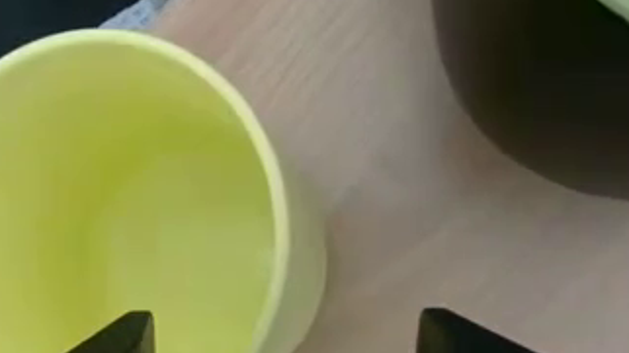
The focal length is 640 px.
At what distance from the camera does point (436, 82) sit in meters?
0.212

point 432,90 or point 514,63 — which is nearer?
point 514,63

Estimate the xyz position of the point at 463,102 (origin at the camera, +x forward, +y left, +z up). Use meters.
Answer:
(0.163, -0.035, 0.018)

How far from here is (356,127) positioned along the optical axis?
212 mm

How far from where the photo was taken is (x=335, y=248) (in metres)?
0.207

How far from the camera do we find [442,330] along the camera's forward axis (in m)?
0.097

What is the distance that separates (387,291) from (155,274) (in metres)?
0.074

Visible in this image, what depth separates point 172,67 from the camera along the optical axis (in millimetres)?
138

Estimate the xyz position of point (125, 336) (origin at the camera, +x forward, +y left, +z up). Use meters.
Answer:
(0.087, 0.027, -0.023)

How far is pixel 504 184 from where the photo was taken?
204mm

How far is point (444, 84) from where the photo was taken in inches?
8.32

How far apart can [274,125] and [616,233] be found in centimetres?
10.8

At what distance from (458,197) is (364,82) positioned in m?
0.048

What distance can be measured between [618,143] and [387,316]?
3.75 inches

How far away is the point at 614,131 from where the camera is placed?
12.4 cm

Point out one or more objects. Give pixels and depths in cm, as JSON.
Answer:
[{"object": "yellow mug", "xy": [92, 225], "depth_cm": 19.1}]

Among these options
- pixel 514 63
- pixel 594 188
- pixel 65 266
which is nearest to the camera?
pixel 514 63

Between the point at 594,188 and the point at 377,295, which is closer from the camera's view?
the point at 594,188
